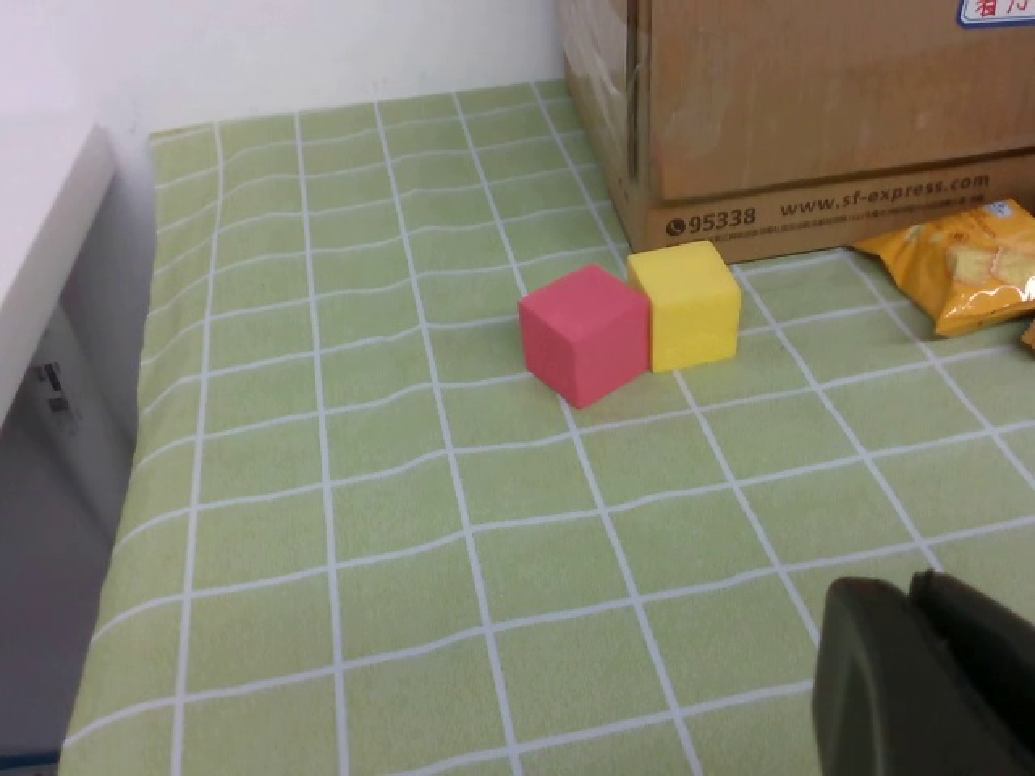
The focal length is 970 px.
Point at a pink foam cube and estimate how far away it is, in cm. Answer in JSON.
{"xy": [582, 333], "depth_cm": 37.2}
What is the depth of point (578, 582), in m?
0.328
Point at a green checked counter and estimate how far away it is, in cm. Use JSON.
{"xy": [405, 535], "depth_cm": 35.1}
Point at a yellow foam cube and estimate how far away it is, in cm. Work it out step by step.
Pixel: (686, 304)
Edge pixels: (677, 246), (701, 364)
Size in the image = √((701 - 677)² + (364 - 246)²) = 120 px
Physical size ≈ 5.0 cm
Depth = focal length · physical size / size in the image = 970 · 5.0 / 120 = 40.4 cm
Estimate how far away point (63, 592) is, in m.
0.751
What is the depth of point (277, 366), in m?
0.432
